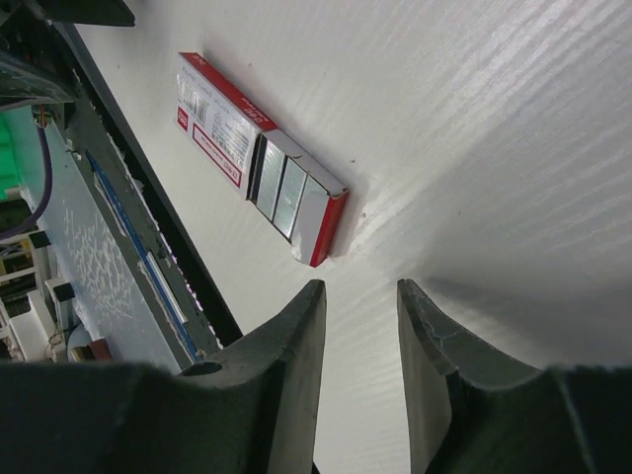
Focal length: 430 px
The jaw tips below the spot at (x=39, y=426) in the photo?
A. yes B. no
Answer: B
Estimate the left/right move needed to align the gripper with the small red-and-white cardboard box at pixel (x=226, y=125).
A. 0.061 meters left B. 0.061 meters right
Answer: A
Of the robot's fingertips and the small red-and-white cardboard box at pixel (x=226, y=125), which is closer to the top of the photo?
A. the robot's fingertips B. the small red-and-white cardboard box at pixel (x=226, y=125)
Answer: B
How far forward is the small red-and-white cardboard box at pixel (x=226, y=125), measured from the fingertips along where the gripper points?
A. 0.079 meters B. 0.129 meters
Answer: A
